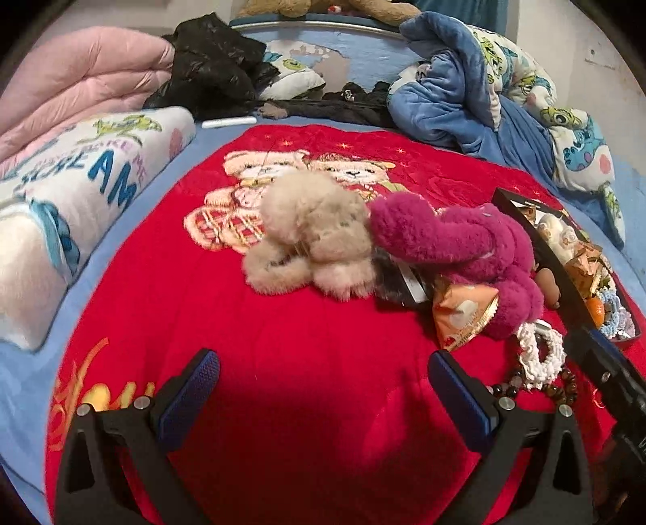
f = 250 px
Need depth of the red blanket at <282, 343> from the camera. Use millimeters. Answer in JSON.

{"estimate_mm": 139}

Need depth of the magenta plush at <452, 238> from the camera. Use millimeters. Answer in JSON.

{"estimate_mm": 146}

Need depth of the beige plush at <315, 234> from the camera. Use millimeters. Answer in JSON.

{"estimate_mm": 146}

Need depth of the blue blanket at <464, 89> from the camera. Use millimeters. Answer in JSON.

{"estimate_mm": 532}

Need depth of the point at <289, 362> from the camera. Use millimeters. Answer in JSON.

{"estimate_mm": 131}

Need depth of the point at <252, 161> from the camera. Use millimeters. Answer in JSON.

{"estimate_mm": 346}

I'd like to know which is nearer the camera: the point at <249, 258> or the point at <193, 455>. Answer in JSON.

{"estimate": "point at <193, 455>"}

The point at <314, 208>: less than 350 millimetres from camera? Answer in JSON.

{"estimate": true}

